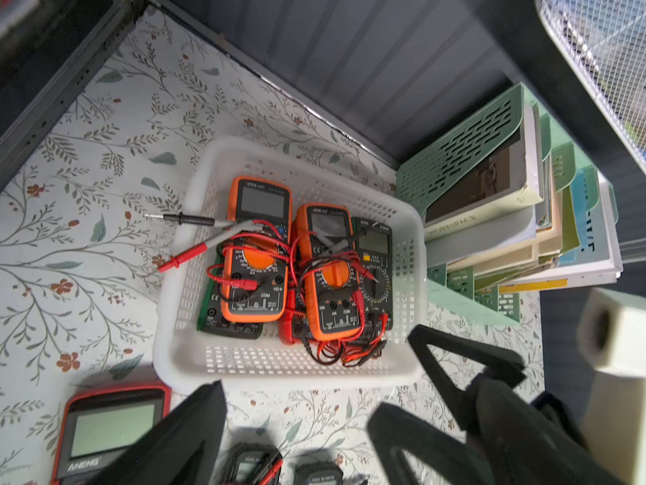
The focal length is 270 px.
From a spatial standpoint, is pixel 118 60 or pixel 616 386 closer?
pixel 616 386

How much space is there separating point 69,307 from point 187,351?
137 millimetres

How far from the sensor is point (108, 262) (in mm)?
348

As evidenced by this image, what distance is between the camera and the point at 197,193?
311mm

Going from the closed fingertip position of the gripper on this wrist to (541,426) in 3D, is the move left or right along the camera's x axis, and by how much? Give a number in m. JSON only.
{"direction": "right", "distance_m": 0.047}

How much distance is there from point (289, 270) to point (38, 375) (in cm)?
26.9

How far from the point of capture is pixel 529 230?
326 mm

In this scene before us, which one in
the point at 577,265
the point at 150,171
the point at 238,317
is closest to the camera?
the point at 238,317

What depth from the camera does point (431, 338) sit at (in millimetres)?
200

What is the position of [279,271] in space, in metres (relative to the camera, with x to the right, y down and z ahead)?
(-0.054, 0.036, 0.360)

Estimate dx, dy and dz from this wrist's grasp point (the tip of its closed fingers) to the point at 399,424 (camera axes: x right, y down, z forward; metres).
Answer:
(0.025, 0.025, 0.022)

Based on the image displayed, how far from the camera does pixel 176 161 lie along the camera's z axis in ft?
1.332

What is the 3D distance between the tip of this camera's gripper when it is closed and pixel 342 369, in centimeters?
28.7

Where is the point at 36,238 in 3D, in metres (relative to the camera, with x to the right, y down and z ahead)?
(-0.310, -0.004, 0.326)

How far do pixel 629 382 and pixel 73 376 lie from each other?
1.493 feet

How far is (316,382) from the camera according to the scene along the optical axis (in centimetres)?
31.6

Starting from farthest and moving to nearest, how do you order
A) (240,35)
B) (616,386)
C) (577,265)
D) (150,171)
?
(240,35)
(577,265)
(150,171)
(616,386)

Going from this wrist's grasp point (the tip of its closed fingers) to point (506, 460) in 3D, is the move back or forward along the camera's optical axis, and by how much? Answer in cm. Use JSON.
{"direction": "back", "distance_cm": 1.9}

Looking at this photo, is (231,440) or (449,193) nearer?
(231,440)

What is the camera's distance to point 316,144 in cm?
52.3

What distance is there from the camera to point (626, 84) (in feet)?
0.884

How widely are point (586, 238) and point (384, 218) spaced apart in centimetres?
33.7

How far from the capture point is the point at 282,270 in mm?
361

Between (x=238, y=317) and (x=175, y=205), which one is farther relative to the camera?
(x=175, y=205)

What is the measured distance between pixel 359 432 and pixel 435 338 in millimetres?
322

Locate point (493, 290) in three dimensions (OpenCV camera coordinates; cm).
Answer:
(36.3, 9.6, 54.5)

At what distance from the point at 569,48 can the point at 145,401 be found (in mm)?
555
